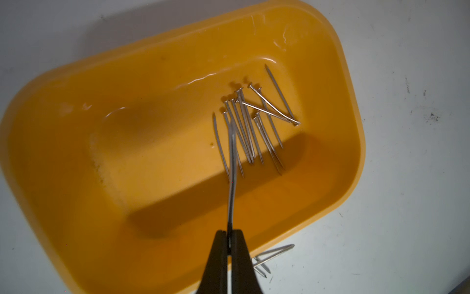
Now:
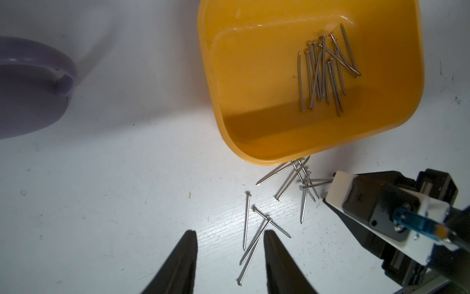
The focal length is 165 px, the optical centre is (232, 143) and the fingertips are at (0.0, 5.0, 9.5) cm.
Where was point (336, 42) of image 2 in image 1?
[261, 92]
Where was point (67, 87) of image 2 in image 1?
out of view
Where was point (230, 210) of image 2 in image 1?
out of view
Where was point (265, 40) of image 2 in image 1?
[165, 110]
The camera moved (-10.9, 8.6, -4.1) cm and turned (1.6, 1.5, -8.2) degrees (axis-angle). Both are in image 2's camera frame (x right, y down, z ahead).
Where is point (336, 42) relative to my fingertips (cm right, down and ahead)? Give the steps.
Match in image 1: (261, 92)
Lens distortion: small
With the camera's turn undone = (261, 92) rotated by (-1.6, -1.5, 8.2) degrees = (263, 101)
Shift in x = 263 - 336 = -73 px
Pixels from centre = 263 - 232 = 31 px
Depth = (focal length · move right - pixels from centre · move ahead) / shift = (165 · (-10.9) - 31 · (-4.1)) / (-73) = (-1798.5 - (-127.1)) / (-73) = -1671.4 / (-73) = 22.9 cm
Right of the camera ≈ 14.6 cm
Down from the camera ≈ -13.1 cm
From the fingertips = (right, down, depth) - fingertips = (14.6, -13.1, 22.9) - (0.0, 5.0, 9.5) = (14.6, -18.1, 13.4) cm
Would closing now pinch that exact spot? no
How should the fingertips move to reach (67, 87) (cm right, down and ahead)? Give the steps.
Match in image 1: out of view, so can't triangulate
Depth by eye ≈ 14.2 cm
Right of the camera ≈ -14.3 cm
Down from the camera ≈ -4.6 cm
From the fingertips = (right, down, depth) - fingertips = (-14.3, -4.6, 14.2) - (0.0, 5.0, 9.5) = (-14.3, -9.6, 4.7) cm
Would closing now pinch that exact spot? no
